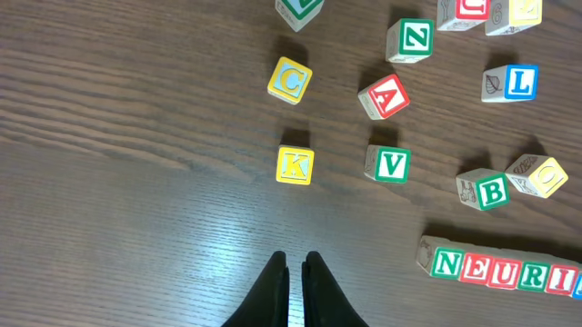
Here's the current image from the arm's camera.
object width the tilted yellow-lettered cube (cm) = 4.3
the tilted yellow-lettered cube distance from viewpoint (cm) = 27.3
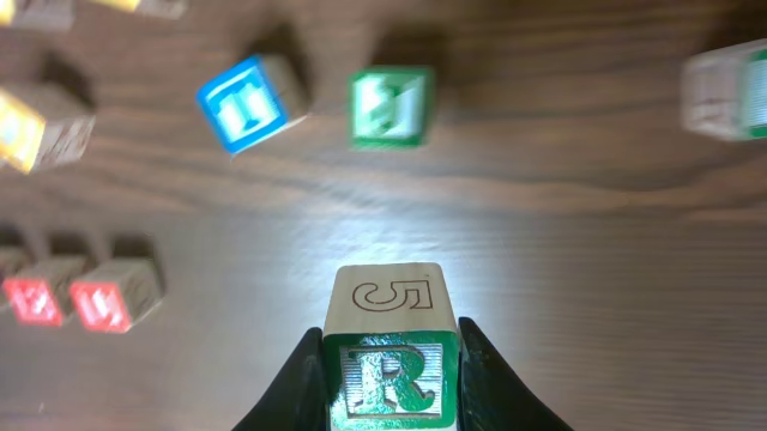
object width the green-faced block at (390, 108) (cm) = 3.3
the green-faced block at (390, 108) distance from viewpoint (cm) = 15.2
